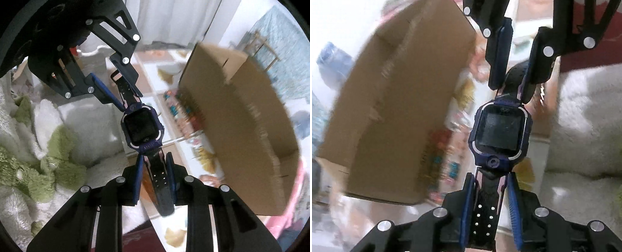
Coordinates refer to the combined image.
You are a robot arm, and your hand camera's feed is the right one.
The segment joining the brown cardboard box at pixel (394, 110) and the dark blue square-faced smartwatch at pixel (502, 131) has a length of 14.7 cm.
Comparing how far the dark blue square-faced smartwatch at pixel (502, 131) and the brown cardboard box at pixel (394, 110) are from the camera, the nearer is the dark blue square-faced smartwatch.
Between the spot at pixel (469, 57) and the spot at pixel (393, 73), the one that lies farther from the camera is the spot at pixel (469, 57).
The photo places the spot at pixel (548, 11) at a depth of 22.7 cm.
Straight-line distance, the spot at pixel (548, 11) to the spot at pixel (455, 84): 19.2 cm.
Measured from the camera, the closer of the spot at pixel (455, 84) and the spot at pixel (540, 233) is the spot at pixel (540, 233).
